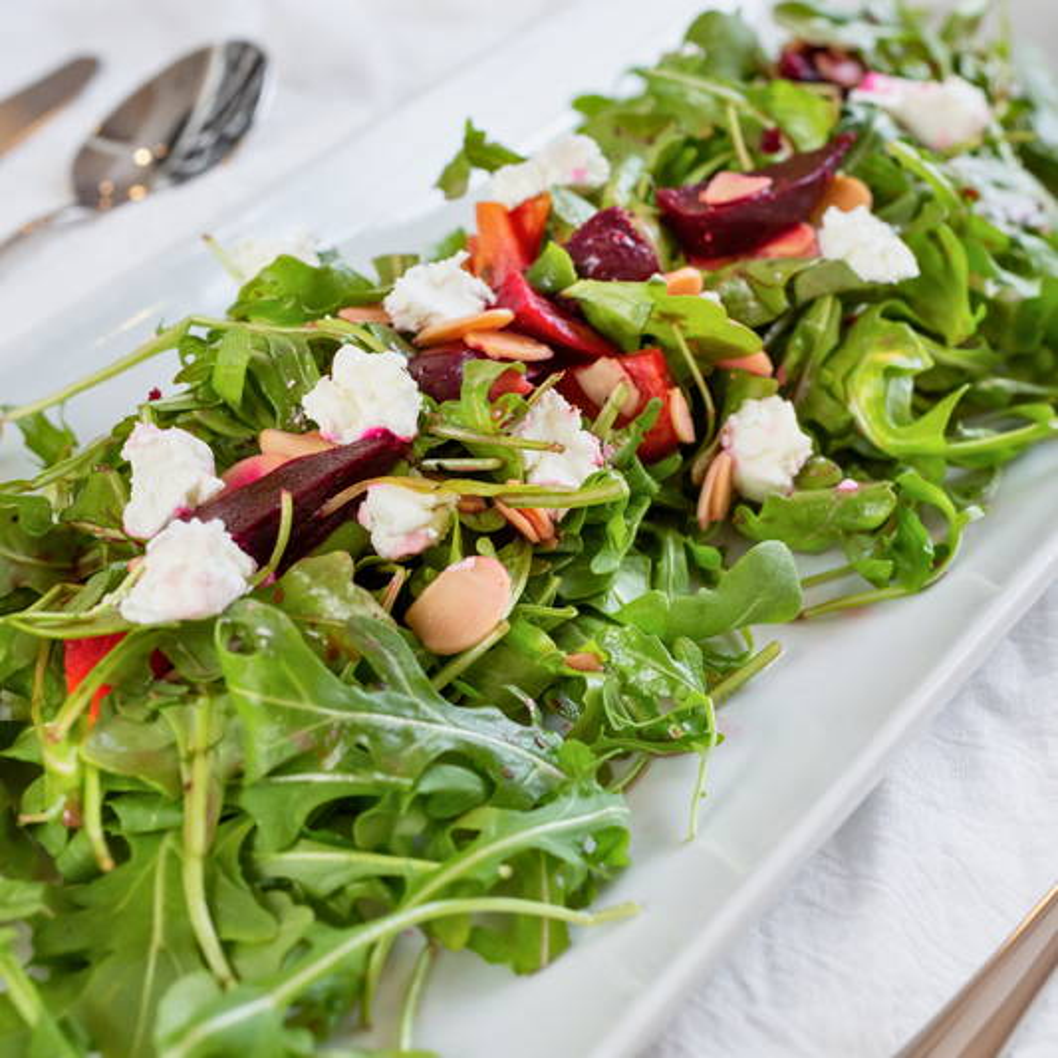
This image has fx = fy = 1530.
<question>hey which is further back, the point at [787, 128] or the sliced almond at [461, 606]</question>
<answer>the point at [787, 128]</answer>
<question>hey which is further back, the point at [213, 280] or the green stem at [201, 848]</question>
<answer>the point at [213, 280]</answer>
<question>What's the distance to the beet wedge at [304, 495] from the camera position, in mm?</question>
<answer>287 mm</answer>
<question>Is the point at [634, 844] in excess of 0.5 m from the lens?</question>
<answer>no</answer>
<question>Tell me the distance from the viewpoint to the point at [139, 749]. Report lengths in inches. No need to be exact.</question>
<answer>10 in</answer>
